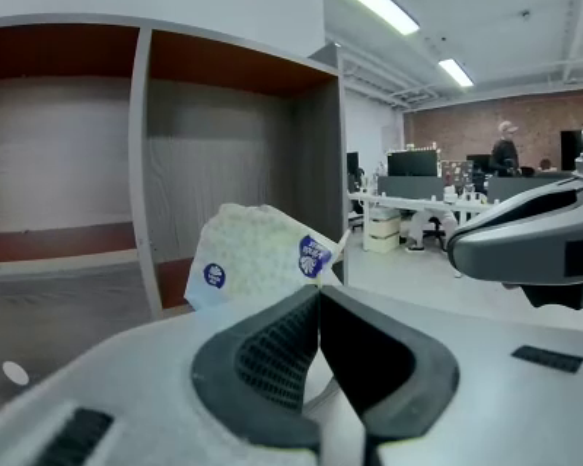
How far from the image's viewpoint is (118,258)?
0.575 feet

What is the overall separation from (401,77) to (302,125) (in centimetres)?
395.7

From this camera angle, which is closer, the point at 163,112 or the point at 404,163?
the point at 163,112

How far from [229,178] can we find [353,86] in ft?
12.91

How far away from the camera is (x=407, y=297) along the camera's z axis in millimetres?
1739

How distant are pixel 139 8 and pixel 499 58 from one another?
4.31m

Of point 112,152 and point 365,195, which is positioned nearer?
point 112,152

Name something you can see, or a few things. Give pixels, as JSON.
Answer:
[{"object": "pack", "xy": [251, 254]}]

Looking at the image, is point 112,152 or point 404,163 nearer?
point 112,152

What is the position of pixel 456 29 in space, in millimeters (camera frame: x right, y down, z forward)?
(1975, -2341, 1469)

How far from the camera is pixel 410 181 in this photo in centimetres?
206.9

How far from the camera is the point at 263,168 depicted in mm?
365

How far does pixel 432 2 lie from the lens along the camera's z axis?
115.4 centimetres

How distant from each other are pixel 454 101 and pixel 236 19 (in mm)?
5096

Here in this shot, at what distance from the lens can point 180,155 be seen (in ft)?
0.95

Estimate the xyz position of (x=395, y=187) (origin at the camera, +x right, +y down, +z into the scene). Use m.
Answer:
(1.148, -0.475, 2.231)

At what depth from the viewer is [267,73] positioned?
247 millimetres

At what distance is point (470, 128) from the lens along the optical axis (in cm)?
327.0
